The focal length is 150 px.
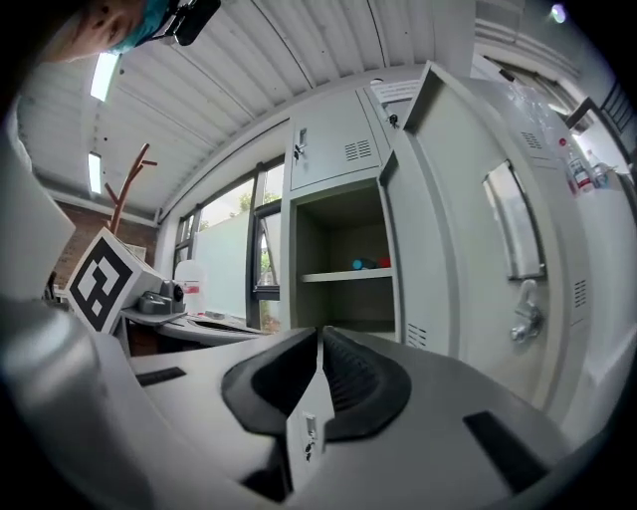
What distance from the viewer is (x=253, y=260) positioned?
55.18 inches

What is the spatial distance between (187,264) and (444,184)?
1.521 metres

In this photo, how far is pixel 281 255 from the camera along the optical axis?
390 millimetres

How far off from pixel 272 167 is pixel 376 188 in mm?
1694

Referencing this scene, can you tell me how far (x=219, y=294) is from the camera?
1.682m

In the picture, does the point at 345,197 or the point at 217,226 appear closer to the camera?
the point at 345,197

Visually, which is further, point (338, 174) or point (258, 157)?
point (258, 157)

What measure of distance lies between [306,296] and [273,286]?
923 mm

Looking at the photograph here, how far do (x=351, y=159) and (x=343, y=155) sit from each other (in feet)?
0.099

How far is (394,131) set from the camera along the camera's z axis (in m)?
0.316

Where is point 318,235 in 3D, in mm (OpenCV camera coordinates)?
(-4, -76, 623)

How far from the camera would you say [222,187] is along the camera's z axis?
1.999m

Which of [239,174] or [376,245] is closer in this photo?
[376,245]

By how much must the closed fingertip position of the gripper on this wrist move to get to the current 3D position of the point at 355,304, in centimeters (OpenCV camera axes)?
(17.4, 18.3, 56.6)

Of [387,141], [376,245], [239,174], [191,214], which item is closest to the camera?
[387,141]

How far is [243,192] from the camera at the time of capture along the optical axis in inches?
70.89

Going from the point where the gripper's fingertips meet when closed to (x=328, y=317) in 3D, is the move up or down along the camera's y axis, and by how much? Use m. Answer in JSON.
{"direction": "down", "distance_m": 0.236}

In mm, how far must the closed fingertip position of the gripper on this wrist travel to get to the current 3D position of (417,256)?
194

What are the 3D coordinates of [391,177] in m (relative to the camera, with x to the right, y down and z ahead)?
(0.148, -0.157, 0.275)

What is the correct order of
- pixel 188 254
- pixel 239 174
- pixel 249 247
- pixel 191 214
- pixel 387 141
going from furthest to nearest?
pixel 191 214, pixel 188 254, pixel 239 174, pixel 249 247, pixel 387 141

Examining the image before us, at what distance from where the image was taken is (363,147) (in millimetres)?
346

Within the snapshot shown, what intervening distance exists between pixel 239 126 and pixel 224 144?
1.044ft

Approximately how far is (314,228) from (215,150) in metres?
2.151

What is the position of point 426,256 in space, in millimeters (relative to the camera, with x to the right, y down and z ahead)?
(147, 4, 182)

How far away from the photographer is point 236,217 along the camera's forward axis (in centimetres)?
173.8

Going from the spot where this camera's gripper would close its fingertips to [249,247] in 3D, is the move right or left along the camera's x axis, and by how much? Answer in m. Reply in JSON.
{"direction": "left", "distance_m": 0.696}

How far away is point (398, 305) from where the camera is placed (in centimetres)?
25.8
